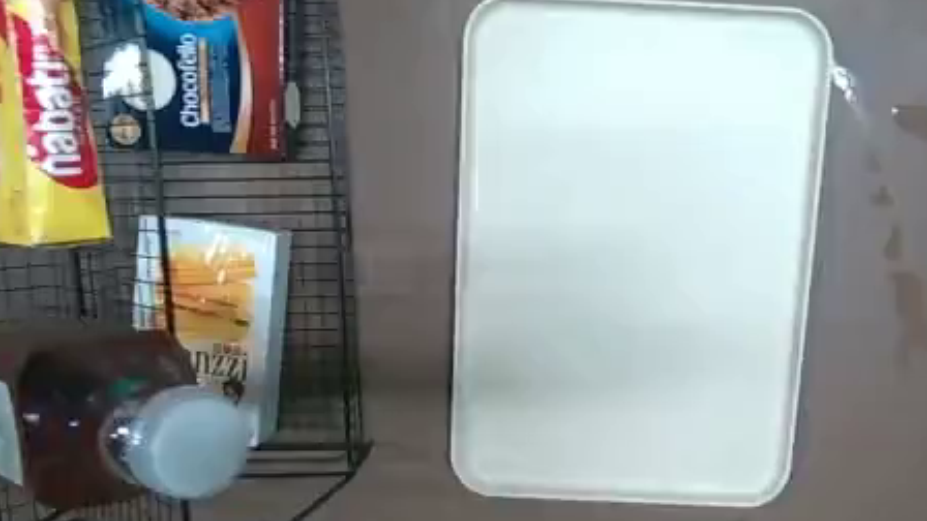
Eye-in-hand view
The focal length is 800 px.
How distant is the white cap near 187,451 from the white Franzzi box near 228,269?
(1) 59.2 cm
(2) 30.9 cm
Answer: 2
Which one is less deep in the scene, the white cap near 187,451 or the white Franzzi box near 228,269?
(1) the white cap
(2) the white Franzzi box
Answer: 1
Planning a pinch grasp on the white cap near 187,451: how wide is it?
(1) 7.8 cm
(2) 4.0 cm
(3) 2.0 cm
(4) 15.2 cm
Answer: 2
